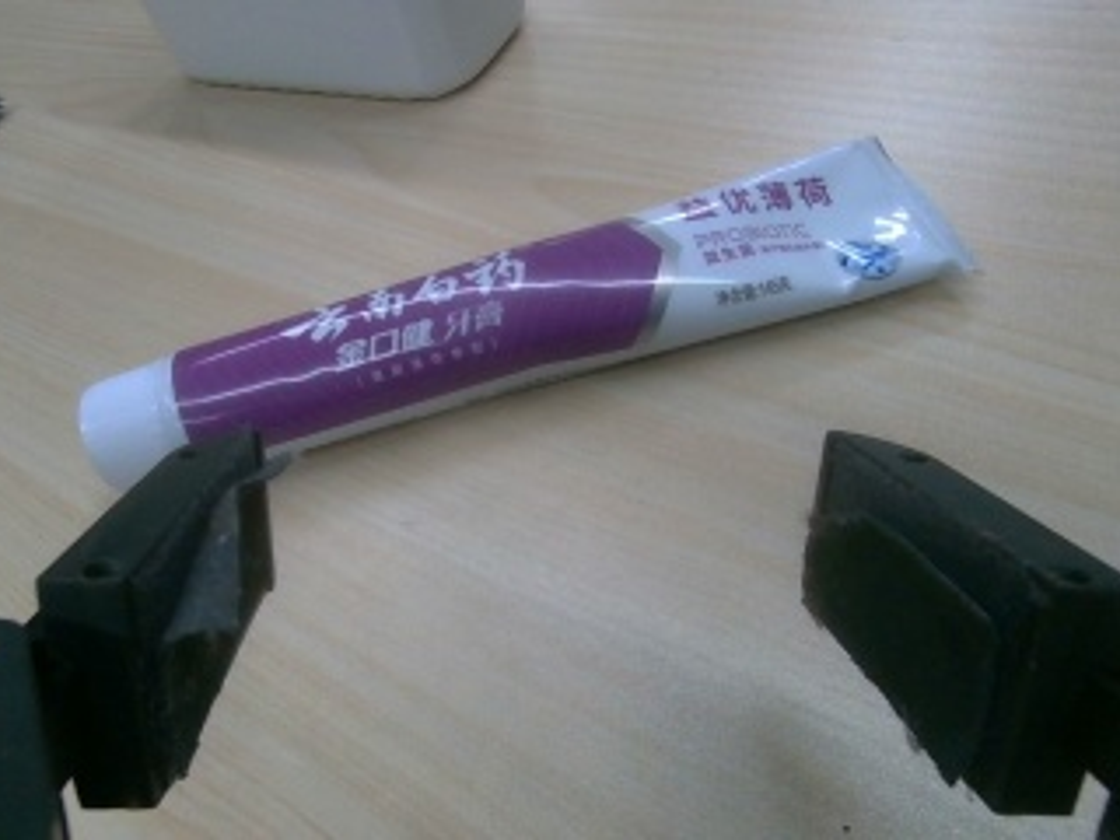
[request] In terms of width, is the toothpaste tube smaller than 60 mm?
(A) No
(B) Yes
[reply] (B) Yes
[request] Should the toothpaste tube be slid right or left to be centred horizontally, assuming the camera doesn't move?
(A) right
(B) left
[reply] (B) left
